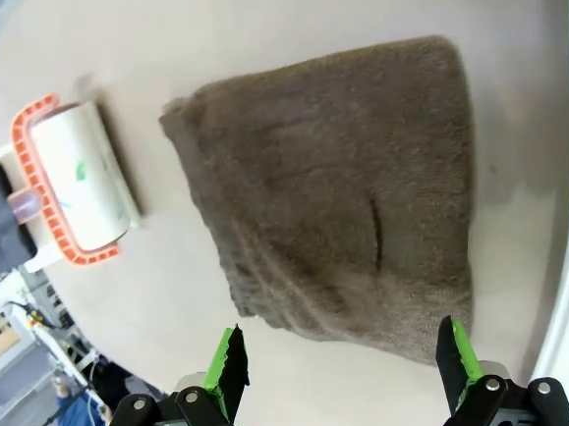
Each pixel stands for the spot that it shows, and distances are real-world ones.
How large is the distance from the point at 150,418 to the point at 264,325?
18.2cm

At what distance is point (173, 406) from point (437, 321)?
135mm

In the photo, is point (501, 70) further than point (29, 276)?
No

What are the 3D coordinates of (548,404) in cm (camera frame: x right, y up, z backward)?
(7.0, -4.9, -6.5)

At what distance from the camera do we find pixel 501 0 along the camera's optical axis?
96 mm

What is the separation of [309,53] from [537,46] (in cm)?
9.6

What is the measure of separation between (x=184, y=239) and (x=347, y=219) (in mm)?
140

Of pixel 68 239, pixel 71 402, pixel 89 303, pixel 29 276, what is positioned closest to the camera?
pixel 68 239

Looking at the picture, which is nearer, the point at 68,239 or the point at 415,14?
the point at 415,14

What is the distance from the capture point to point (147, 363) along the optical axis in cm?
47.8

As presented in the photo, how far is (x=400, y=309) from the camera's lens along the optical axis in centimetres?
17.7

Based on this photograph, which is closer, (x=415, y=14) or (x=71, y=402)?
(x=415, y=14)

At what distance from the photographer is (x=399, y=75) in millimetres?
126

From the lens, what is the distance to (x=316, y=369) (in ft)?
0.84

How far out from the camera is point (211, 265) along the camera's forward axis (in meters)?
0.26

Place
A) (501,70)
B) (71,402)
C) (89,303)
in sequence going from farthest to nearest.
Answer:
(71,402), (89,303), (501,70)

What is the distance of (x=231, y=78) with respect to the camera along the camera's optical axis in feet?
0.57

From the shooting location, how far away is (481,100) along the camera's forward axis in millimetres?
119

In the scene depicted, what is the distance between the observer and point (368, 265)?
0.18m

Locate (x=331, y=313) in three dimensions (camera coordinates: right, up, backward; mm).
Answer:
(28, -58, -202)

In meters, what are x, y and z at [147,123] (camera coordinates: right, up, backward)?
(-0.090, 0.060, -0.222)

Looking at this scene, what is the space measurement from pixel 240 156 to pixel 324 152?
0.05 m

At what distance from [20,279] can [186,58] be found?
189.2 cm
